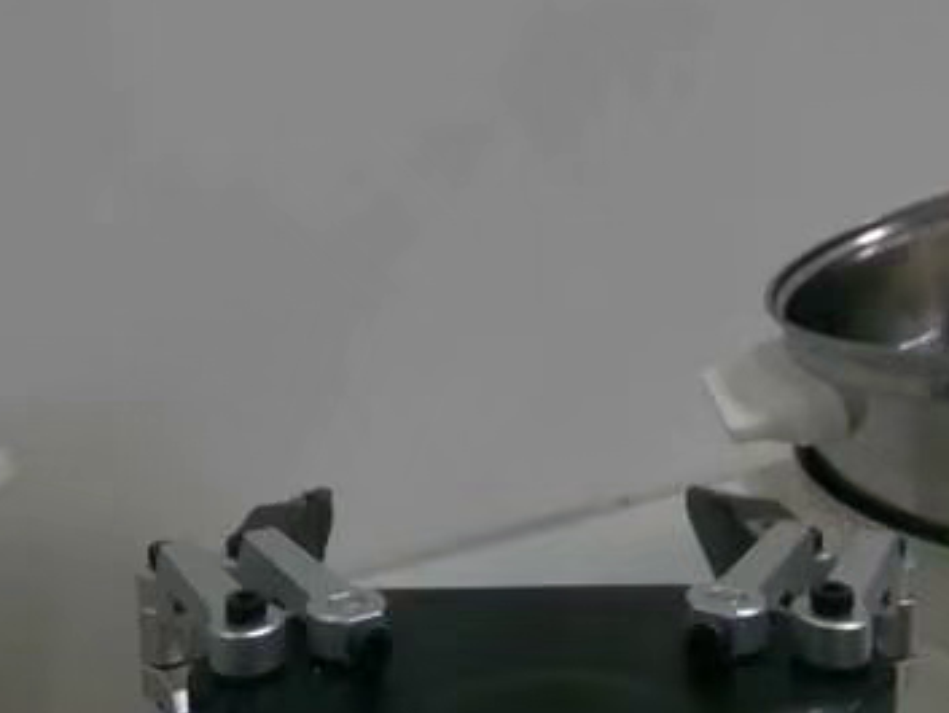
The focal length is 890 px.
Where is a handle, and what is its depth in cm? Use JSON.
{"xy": [783, 407], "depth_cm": 34.5}
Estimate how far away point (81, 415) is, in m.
0.740
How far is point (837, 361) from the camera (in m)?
0.326
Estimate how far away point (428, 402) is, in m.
0.731
